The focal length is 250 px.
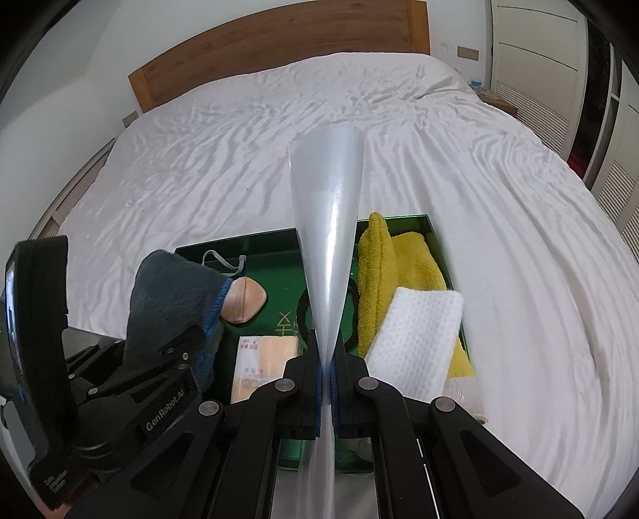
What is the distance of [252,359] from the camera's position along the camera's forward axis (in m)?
0.17

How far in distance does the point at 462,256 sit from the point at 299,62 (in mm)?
1011

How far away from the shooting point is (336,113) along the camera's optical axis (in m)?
0.49

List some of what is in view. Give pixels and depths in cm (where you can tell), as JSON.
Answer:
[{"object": "wooden headboard", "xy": [279, 51]}, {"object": "white waffle-weave cloth", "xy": [415, 339], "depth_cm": 13.5}, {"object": "pale printed packet", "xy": [263, 363], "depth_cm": 16.8}, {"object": "grey cord", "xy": [218, 258]}, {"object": "thin translucent plastic sheet", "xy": [327, 207], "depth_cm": 12.1}, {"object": "yellow towel", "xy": [399, 271]}]

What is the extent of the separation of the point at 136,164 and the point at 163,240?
1.838 ft

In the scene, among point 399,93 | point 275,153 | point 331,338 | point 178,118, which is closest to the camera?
point 331,338

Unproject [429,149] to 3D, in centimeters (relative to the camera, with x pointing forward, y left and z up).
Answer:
(33.4, -16.4, 19.0)

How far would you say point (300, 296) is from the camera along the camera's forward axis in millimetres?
216

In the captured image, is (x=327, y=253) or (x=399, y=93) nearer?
(x=327, y=253)

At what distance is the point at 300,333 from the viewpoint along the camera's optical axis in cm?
19.6

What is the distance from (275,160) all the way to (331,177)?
0.29 metres

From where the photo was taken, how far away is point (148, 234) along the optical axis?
306 mm

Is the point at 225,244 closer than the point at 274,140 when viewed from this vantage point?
Yes

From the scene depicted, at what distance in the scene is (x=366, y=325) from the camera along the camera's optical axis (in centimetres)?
15.8

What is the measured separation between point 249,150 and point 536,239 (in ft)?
1.54

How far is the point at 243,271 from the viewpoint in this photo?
0.24 meters

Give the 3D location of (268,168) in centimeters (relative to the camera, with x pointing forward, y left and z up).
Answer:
(35.4, 8.4, 15.7)

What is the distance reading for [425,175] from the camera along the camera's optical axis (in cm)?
28.9
